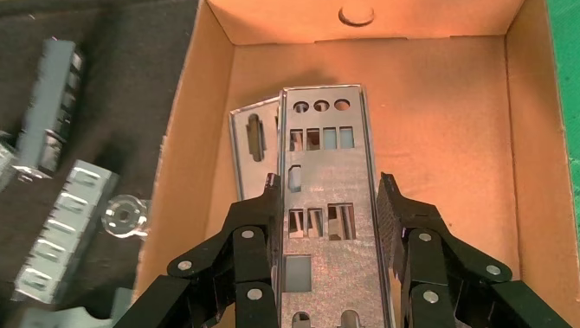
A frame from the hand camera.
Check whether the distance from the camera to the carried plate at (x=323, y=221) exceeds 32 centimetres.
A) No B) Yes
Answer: A
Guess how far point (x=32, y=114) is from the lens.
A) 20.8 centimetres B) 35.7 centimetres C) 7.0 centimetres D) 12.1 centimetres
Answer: B
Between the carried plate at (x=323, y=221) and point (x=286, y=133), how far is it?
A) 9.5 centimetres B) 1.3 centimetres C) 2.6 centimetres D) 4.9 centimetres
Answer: D
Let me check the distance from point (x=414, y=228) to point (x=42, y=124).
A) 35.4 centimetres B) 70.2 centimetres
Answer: A
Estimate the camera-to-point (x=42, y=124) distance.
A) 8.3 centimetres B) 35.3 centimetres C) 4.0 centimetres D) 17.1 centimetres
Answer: B
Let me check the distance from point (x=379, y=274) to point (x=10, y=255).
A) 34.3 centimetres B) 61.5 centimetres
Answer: A
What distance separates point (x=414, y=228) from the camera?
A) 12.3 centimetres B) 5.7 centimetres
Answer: A
